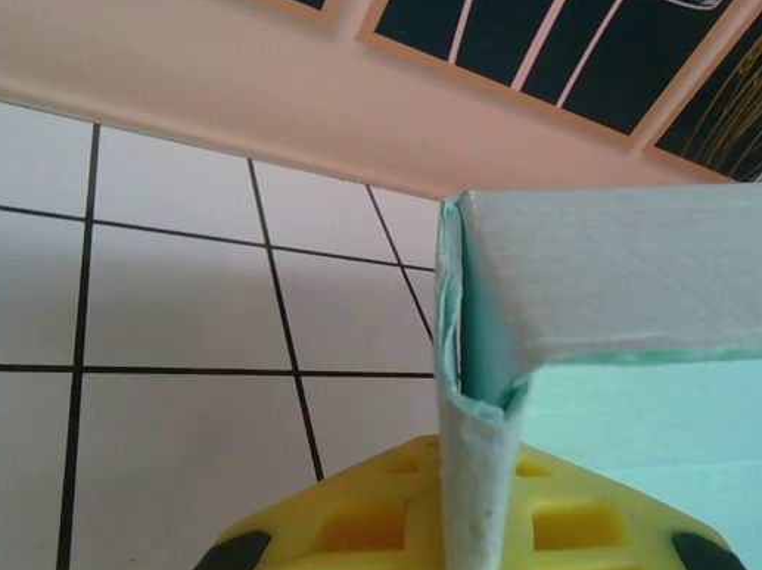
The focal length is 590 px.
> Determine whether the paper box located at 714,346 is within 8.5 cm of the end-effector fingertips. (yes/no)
Yes
